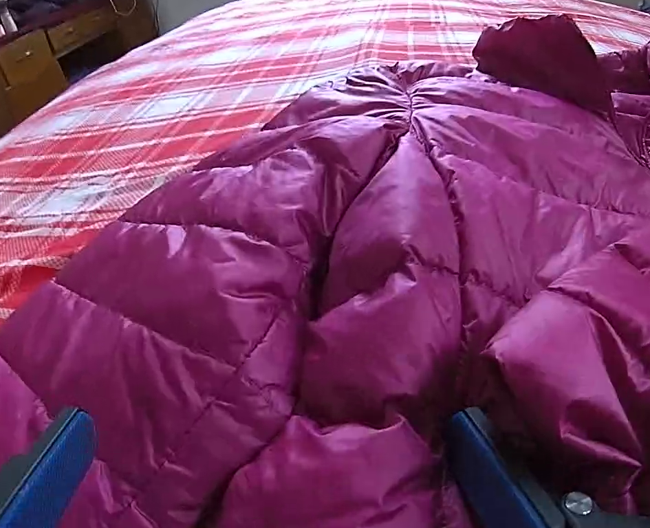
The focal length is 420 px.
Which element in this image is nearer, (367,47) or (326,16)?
(367,47)

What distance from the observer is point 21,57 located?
1221 mm

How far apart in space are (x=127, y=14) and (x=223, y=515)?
2.373m

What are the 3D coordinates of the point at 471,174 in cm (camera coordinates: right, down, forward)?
(5.8, -3.5, 15.7)

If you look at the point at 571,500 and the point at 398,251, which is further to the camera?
the point at 398,251

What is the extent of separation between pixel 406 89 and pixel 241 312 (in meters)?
0.195

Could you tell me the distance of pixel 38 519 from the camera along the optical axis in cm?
6.2

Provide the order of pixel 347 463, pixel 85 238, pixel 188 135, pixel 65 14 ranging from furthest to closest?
pixel 65 14, pixel 188 135, pixel 85 238, pixel 347 463

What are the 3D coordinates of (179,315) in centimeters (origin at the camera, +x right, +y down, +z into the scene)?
(-4.7, 1.6, 13.0)

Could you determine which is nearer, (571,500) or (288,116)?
(571,500)

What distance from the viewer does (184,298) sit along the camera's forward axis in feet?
0.437

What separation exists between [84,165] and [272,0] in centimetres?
92.7

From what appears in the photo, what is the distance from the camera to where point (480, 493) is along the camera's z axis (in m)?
0.085

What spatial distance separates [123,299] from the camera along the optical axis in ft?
0.482

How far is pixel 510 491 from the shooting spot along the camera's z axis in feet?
0.241

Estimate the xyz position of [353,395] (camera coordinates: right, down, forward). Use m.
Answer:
(0.008, 0.034, 0.107)

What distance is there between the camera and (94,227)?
0.240 metres

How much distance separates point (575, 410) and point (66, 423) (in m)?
0.121

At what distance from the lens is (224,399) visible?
0.368 feet

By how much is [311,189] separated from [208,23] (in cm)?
90.7

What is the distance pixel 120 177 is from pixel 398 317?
0.869 feet

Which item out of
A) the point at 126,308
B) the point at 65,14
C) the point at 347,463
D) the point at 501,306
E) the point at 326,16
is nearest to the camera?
the point at 347,463

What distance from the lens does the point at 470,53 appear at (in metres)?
0.404
